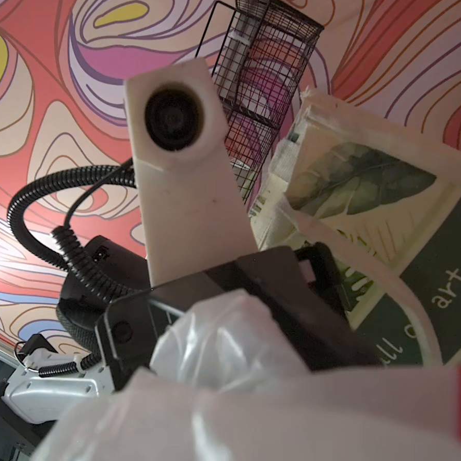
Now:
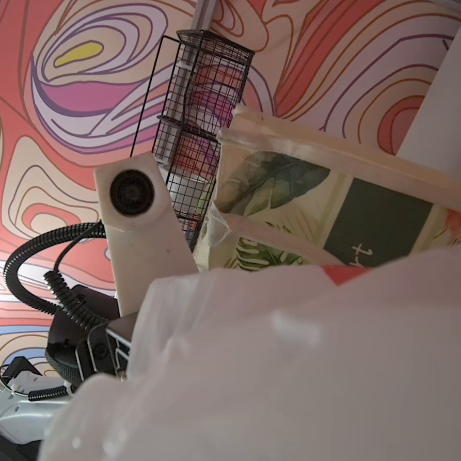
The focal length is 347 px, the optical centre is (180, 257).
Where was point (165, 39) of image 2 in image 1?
[218, 5]
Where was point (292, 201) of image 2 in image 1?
[377, 208]
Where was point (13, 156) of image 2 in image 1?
[43, 120]
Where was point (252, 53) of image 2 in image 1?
[320, 28]
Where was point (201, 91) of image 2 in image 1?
[253, 67]
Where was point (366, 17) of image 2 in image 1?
out of view
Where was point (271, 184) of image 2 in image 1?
[354, 184]
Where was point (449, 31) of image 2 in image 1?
out of view
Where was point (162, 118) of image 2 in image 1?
hidden
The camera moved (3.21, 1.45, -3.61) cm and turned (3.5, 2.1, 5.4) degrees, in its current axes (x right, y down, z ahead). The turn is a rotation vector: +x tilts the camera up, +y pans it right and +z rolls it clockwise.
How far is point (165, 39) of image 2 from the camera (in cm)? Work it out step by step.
Same point in image 1: (218, 5)
Lens distortion: small, but non-square pixels can throw off triangulation
Depth ≈ 61.9 cm
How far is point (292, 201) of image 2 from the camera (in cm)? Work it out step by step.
Same point in image 1: (377, 208)
Lens distortion: small
With the camera's turn undone = (377, 208) rotated by (-3.5, -2.1, -5.4) degrees = (355, 213)
Disparity in x = 355 − 292 = 63 px
Pixels from centre = 355 − 180 = 175 px
Depth = (focal length × move right − pixels from centre × move ahead) ÷ disparity = (347 × 3.21 − 175 × (-3.61)) ÷ 63 = (1113.87 − (-631.75)) ÷ 63 = 1745.62 ÷ 63 = 27.7 cm
